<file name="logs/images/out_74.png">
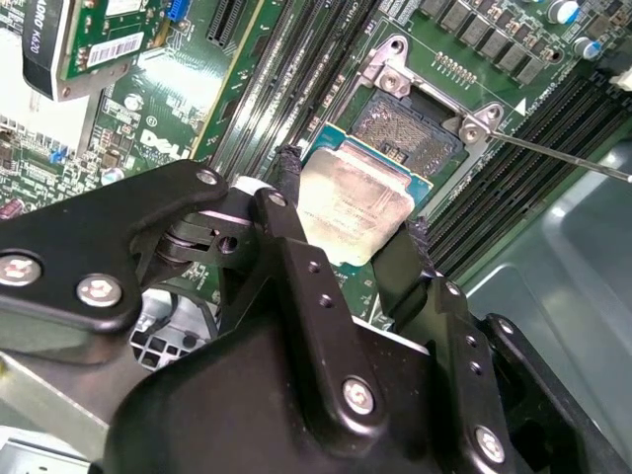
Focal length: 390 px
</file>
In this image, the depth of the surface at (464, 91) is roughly 177 millimetres.
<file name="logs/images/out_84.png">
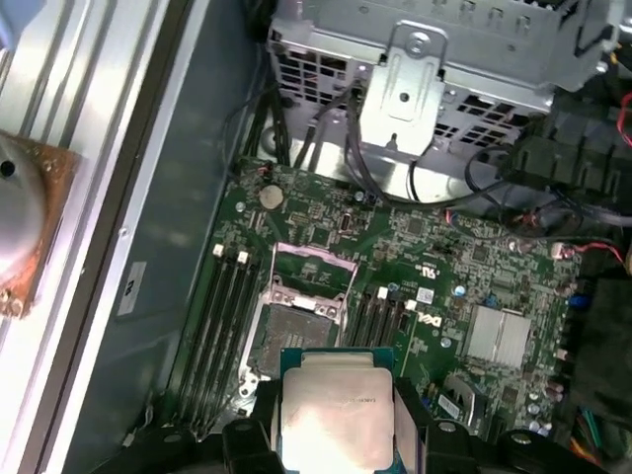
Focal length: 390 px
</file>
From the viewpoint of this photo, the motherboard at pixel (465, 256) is 327 millimetres away.
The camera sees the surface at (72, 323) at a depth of 176 millimetres.
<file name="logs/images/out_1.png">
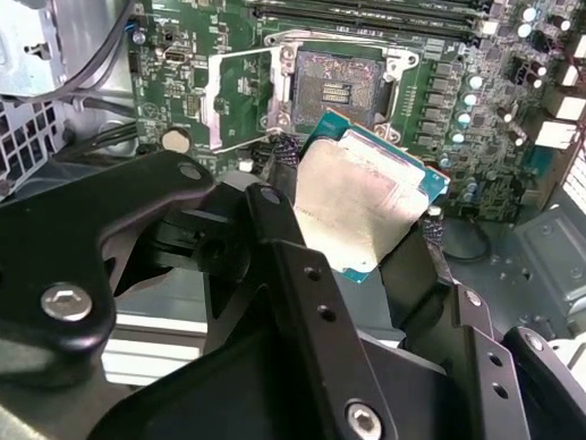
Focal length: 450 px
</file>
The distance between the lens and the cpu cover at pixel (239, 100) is 323 millimetres.
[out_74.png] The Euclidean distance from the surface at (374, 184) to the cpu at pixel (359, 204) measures 9 millimetres.
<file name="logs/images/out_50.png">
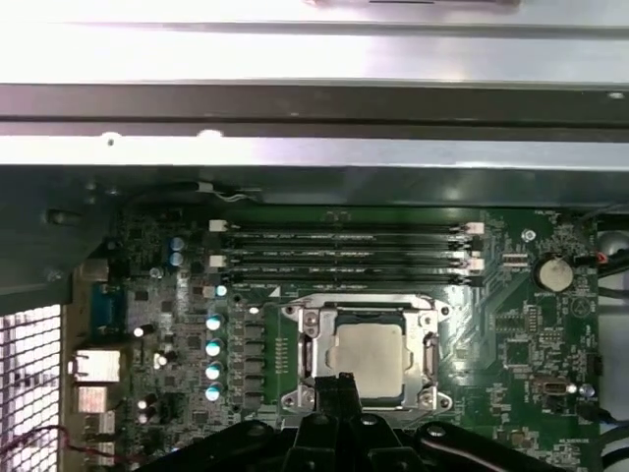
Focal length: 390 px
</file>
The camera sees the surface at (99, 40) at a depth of 263 millimetres.
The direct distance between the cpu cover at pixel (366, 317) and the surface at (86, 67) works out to 249 millimetres.
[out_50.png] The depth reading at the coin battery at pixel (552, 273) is 232 millimetres.
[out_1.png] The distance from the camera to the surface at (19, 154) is 308 millimetres.
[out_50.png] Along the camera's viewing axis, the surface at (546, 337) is 237 millimetres out.
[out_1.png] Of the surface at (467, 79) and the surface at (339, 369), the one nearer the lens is the surface at (339, 369).
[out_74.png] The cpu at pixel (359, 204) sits 142 millimetres from the camera.
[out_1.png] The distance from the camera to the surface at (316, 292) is 82 millimetres.
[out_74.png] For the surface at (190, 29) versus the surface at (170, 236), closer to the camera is the surface at (170, 236).
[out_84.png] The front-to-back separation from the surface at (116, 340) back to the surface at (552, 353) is 106 millimetres.
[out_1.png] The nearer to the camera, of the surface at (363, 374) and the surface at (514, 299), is the surface at (363, 374).
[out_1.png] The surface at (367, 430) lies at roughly 61 millimetres from the camera.
